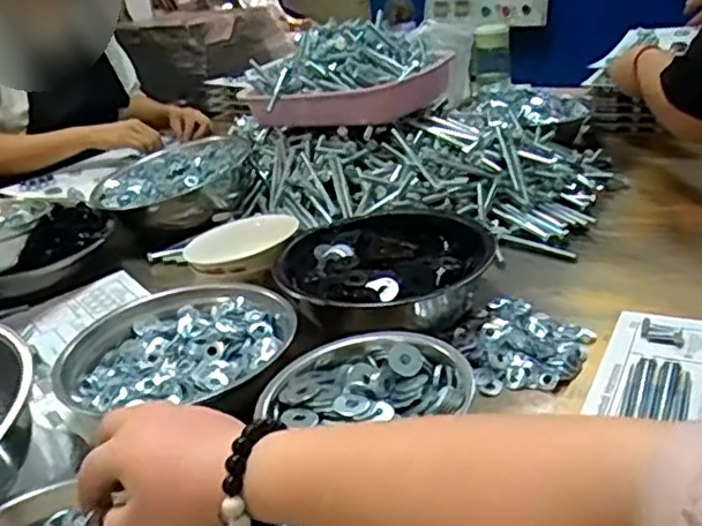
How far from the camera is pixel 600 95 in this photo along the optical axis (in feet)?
4.47

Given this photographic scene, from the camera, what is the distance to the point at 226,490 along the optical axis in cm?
34.0

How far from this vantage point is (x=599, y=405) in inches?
24.67

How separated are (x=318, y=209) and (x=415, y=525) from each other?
785 mm

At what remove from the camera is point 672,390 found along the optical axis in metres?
0.62

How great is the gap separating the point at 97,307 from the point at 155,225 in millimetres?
205

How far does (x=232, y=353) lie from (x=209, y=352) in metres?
0.02

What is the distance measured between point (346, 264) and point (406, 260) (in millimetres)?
66

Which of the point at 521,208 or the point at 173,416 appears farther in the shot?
the point at 521,208

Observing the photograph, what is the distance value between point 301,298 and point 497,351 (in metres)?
0.20

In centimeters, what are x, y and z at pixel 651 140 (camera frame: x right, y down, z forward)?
(55.0, -22.5, 127.2)

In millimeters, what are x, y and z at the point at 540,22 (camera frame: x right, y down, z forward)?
(685, -869, 2535)

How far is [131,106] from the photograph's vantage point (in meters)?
1.73

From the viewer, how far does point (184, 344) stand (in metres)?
0.74

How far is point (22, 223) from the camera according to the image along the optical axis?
940 millimetres

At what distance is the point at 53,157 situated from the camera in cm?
146.7

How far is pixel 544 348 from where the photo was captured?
0.70 m

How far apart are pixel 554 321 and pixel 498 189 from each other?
0.31m

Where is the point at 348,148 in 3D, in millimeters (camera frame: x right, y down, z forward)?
(-4, -171, 1065)

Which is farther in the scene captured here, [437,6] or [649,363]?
[437,6]

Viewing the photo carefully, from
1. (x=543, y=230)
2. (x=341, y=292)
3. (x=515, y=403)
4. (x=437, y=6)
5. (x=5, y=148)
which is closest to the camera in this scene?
(x=515, y=403)

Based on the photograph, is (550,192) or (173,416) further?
(550,192)

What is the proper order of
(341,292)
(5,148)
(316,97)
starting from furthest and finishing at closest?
1. (5,148)
2. (316,97)
3. (341,292)
